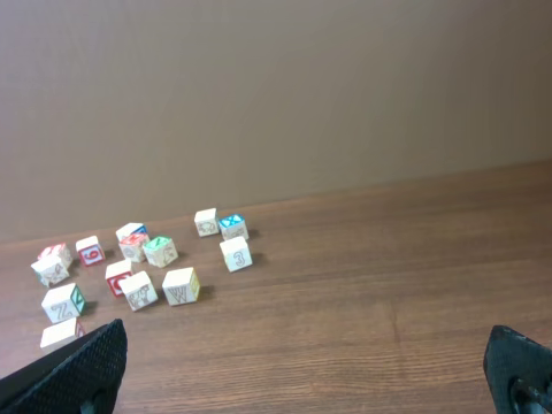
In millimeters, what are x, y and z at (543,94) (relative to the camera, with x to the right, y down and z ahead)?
(409, -172, 534)

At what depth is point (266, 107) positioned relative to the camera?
57.6 centimetres

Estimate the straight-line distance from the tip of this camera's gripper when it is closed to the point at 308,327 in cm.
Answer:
27.6

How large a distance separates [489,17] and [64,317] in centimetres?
67.2

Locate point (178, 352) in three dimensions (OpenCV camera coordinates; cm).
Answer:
(-9.2, 14.0, 36.6)

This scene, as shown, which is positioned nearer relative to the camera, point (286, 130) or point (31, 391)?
point (31, 391)

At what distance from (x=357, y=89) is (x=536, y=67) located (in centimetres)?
26.7

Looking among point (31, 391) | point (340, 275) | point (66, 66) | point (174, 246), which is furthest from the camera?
point (66, 66)

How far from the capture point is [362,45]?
52.6 cm

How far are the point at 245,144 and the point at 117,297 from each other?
0.943 ft

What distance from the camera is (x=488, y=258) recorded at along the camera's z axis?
38.7cm

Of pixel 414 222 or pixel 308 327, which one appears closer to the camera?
pixel 308 327

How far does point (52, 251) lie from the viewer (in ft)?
1.851

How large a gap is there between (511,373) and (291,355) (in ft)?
0.889

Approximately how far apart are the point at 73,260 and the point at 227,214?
241 millimetres

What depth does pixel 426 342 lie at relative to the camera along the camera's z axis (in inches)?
12.18

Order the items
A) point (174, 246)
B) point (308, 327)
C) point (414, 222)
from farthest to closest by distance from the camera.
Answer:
point (174, 246) > point (414, 222) > point (308, 327)

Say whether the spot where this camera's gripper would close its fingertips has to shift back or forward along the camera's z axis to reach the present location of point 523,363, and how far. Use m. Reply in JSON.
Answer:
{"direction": "back", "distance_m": 0.019}

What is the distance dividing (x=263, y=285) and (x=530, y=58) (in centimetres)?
50.2

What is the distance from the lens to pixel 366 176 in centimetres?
61.3

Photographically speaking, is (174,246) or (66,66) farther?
(66,66)

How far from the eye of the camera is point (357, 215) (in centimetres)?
53.3

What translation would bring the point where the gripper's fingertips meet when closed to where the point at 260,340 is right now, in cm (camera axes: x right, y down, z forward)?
(-2.1, 9.2, 26.0)

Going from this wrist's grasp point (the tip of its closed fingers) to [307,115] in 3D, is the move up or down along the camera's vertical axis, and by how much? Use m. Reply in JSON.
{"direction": "up", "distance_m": 0.176}

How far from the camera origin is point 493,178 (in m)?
0.548

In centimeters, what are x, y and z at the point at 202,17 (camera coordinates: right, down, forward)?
(-10.1, -26.4, 52.7)

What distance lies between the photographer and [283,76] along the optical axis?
55.3cm
